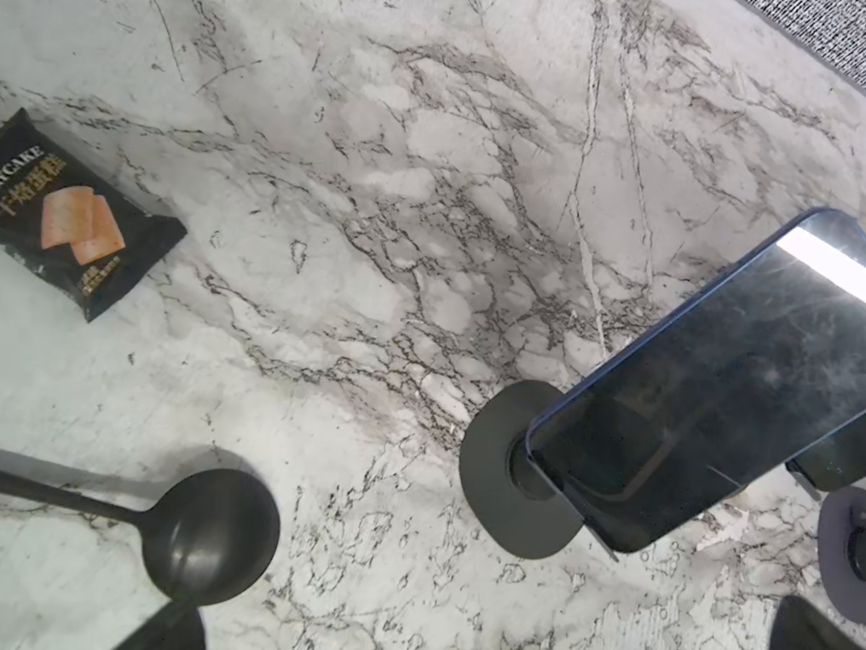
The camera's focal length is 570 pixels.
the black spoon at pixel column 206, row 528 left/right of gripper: left
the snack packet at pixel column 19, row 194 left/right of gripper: left
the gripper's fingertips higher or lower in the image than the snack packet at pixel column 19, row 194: lower
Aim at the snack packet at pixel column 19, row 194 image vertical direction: up
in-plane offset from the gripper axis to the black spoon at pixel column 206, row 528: left by 104 mm and down by 86 mm
